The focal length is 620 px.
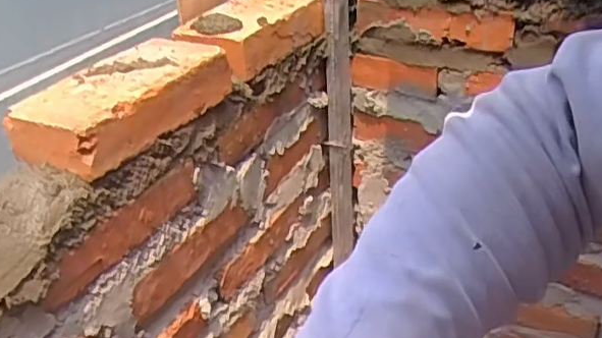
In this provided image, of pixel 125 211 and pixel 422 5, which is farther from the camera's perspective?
pixel 422 5

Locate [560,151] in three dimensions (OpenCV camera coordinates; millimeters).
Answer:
(115, -8, 273)

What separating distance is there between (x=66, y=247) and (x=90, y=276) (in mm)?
42

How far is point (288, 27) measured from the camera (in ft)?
2.18

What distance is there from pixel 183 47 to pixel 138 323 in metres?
0.26

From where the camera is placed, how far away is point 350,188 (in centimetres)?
85.8

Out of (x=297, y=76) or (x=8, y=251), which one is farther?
(x=297, y=76)

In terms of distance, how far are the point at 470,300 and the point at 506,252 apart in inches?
1.12

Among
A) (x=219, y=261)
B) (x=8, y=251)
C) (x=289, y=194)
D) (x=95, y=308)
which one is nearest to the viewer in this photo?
(x=8, y=251)

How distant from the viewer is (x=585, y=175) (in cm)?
27.1

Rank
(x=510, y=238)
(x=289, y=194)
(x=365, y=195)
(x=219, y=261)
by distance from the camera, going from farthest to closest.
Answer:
(x=365, y=195) → (x=289, y=194) → (x=219, y=261) → (x=510, y=238)

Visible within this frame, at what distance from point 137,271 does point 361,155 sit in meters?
0.39

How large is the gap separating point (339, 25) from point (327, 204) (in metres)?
0.25

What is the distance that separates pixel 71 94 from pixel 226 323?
0.31 m

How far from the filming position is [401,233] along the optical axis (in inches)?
10.53

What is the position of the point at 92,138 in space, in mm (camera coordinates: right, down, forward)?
(-156, -22, 463)

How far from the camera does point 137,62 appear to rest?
1.832 feet

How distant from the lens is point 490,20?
0.68 meters

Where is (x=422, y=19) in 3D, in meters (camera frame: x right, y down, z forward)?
(0.137, -0.169, 0.699)

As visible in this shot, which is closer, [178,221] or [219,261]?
[178,221]

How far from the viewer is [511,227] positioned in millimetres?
270

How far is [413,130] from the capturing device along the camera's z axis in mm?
786

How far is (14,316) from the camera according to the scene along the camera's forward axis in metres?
0.44
